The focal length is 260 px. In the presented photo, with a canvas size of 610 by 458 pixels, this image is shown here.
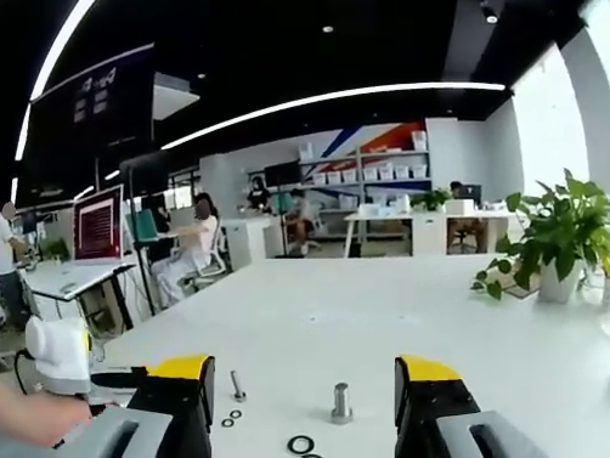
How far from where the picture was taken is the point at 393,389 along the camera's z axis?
12.77 inches

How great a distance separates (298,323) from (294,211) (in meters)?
4.009

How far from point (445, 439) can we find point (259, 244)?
11.918ft

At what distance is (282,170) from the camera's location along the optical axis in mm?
3722

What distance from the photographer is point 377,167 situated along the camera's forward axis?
4.407 metres

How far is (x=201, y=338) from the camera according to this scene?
0.535 m

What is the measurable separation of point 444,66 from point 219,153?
4643mm

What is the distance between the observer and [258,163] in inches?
202.33

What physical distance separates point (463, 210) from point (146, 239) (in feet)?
9.933

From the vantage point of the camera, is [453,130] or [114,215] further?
[453,130]

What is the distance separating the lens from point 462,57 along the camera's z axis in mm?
2452

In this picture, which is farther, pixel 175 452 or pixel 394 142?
pixel 394 142

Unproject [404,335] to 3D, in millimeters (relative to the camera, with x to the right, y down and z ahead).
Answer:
(211, 221, 477)

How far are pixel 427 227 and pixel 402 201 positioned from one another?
0.490 m

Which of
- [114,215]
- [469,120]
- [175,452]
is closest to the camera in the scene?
[175,452]

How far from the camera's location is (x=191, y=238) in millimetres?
2276

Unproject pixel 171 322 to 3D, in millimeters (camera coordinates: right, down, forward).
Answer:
(-376, 261, 618)

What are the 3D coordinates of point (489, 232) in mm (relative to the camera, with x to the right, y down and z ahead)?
(2193, 0, 2478)

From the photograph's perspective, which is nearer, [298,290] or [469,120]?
[298,290]

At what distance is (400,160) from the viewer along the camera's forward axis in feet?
14.006

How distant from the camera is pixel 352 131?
455.2 centimetres

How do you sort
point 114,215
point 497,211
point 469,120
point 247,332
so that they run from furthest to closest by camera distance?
point 469,120, point 497,211, point 114,215, point 247,332

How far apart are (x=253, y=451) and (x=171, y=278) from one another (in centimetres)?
200.8
